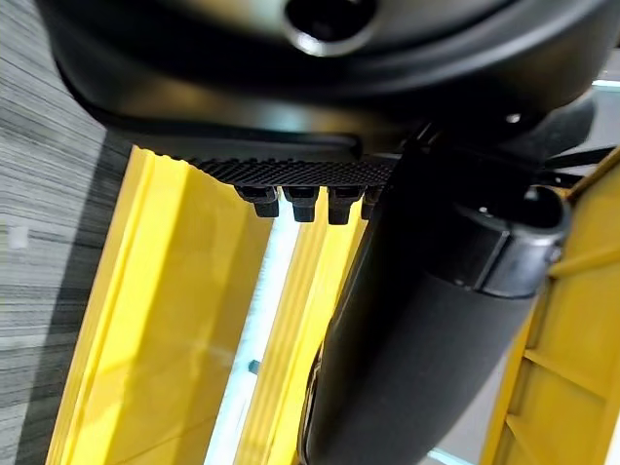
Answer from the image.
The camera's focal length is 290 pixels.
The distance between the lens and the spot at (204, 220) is 72.6cm.
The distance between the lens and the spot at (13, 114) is 54.8cm.
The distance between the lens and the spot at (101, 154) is 68.9cm.
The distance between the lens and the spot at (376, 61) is 4.9cm.
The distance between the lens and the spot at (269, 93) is 5.6cm.
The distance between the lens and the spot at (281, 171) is 9.6cm.
